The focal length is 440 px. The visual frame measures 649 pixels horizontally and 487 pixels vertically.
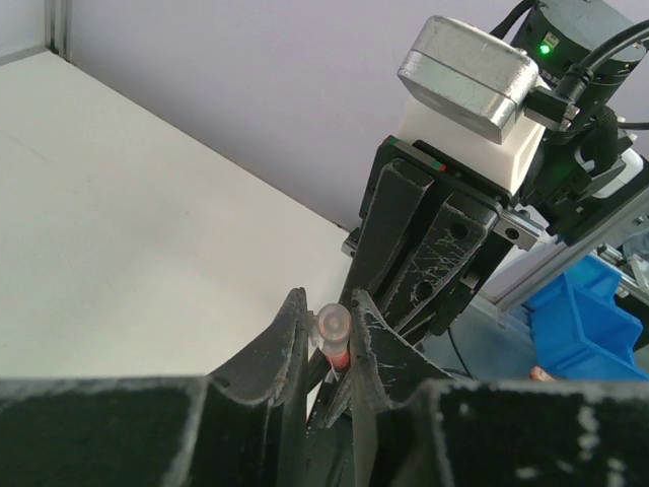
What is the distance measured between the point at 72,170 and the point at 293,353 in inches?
27.40

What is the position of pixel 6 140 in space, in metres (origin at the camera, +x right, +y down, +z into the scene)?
(-0.467, -0.151, 0.647)

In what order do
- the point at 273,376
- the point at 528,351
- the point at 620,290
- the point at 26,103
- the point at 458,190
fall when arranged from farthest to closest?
the point at 620,290 → the point at 528,351 → the point at 26,103 → the point at 458,190 → the point at 273,376

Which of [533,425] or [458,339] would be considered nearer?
[533,425]

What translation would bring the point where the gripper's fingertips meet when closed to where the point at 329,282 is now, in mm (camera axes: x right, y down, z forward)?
(6, 48, 591)

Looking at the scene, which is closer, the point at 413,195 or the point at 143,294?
the point at 413,195

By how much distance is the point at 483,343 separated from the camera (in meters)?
0.80

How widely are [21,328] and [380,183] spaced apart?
1.609 ft

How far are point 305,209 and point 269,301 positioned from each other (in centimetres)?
23.4

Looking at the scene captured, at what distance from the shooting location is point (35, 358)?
1.580ft

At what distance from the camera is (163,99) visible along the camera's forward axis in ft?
2.84

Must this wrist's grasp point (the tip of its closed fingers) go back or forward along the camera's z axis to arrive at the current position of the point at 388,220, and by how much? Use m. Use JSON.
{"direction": "forward", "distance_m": 0.044}

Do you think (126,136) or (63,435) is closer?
(63,435)

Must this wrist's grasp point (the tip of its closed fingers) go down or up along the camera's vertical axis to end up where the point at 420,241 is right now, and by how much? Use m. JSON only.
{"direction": "up", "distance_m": 0.019}

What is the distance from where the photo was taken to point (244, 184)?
31.77 inches

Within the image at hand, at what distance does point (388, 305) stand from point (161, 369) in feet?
1.37

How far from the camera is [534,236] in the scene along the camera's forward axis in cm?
18.5

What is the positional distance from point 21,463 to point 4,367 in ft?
1.80

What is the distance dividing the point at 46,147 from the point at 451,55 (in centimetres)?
70.6

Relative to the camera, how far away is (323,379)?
0.21 metres

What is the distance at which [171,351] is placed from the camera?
0.55 meters

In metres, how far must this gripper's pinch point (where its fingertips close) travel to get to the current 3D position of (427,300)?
0.06

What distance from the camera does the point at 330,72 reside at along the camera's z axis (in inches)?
28.92

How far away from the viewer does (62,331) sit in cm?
51.1

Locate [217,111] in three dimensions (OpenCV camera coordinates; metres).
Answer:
(-0.205, -0.255, 0.844)

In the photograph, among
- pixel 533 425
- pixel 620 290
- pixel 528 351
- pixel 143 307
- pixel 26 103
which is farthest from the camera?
pixel 620 290

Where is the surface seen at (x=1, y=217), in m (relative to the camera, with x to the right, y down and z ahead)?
(-0.416, -0.033, 0.568)
